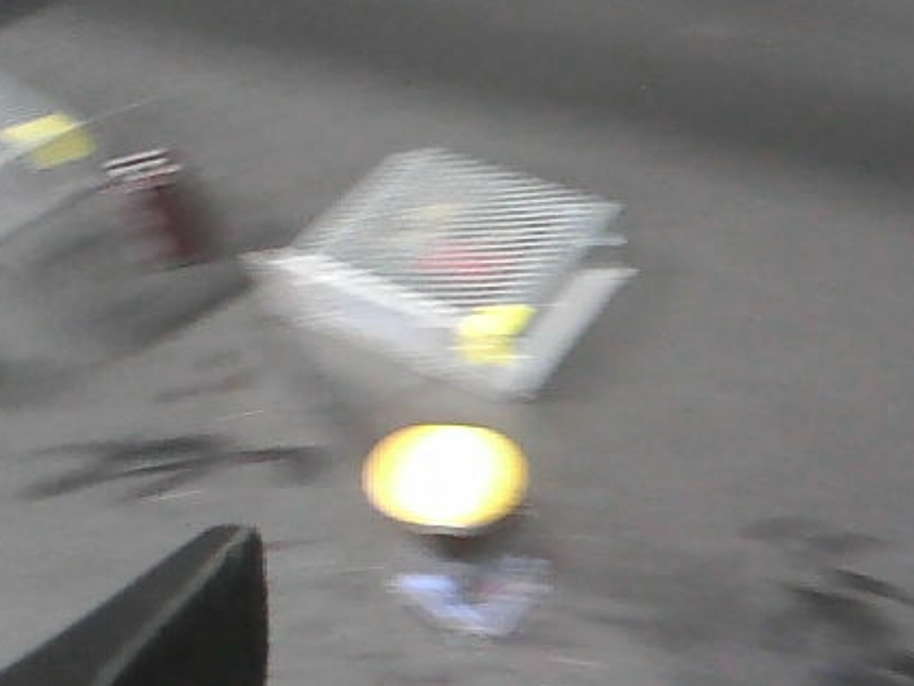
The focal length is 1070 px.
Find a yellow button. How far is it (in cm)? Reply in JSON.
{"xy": [433, 476], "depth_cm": 34.3}
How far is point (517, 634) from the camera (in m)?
0.386
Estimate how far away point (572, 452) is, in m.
0.445
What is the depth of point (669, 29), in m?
0.700
